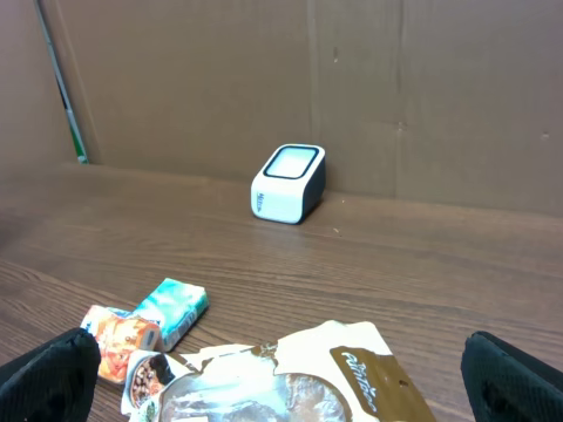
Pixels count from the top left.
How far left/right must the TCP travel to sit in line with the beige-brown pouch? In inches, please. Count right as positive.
2.0

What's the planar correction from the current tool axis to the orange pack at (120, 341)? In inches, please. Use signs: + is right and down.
(-5.4, 6.3)

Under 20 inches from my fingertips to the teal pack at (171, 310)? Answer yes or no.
Yes.

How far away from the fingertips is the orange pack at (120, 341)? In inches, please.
10.7

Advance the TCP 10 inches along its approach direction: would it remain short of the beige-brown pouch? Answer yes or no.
No.

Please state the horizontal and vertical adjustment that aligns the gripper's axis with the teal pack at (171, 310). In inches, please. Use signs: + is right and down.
(-4.3, 6.7)

